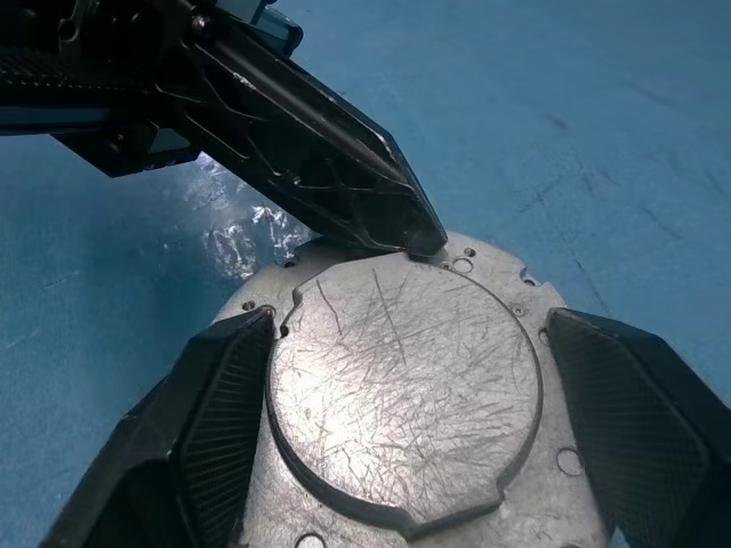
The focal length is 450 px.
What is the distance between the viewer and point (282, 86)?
9.6cm

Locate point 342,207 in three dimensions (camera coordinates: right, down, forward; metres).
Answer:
(-0.004, -0.016, 0.109)

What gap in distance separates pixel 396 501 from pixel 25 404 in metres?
0.112

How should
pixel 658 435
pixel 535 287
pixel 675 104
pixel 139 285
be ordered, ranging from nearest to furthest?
pixel 658 435 → pixel 535 287 → pixel 139 285 → pixel 675 104

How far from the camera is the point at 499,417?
82 mm

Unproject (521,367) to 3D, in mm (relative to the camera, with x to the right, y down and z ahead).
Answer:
(32, 19, 89)

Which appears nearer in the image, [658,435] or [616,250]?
[658,435]

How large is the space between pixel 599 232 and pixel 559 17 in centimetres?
18.7

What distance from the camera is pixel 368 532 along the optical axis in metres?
0.072

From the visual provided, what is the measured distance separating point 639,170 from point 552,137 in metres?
0.040

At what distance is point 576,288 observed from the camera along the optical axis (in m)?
0.158

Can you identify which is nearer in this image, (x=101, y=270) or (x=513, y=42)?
(x=101, y=270)

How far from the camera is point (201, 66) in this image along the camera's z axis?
9.3 centimetres

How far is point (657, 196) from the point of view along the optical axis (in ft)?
0.621

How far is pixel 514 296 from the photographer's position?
0.343ft

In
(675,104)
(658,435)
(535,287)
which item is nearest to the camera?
(658,435)

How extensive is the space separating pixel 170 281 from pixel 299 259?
0.061m

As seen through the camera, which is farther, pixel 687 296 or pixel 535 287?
pixel 687 296

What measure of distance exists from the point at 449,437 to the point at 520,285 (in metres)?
0.044

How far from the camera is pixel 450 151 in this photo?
20.0 centimetres

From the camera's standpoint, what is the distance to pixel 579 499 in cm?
7.6

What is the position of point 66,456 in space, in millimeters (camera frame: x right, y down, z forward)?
(-76, 47, 116)
